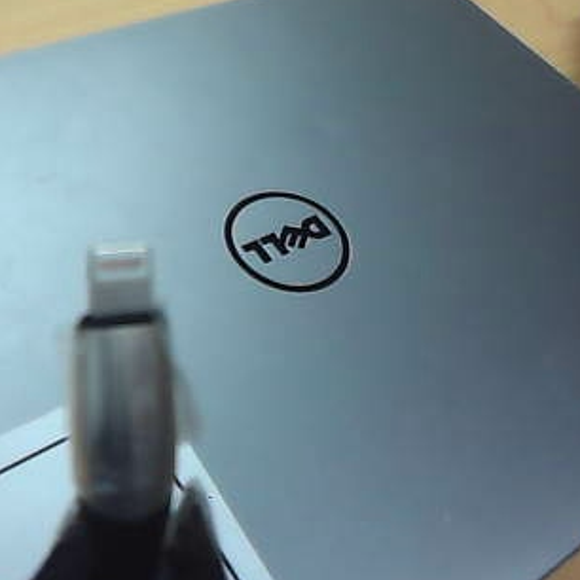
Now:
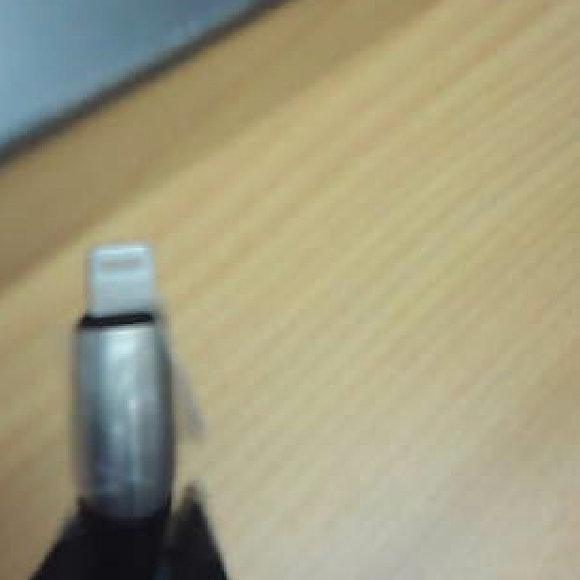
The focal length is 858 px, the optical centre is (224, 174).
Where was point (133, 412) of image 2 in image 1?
moved
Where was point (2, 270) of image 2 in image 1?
out of view
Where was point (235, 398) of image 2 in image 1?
out of view
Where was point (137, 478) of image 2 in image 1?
moved
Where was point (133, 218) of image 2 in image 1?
out of view
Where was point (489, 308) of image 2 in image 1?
out of view
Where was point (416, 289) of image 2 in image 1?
out of view
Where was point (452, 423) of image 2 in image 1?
out of view
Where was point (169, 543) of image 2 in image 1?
on the gripper
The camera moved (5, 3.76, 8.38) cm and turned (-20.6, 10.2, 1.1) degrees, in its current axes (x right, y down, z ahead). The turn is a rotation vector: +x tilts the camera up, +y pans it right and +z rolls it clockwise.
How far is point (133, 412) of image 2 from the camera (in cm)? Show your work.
Same point in image 1: it moved, so can't triangulate
Depth by eye ≈ 8.0 cm
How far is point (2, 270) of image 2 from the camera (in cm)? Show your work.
Same point in image 1: out of view, so can't triangulate
Depth by eye ≈ 15.2 cm
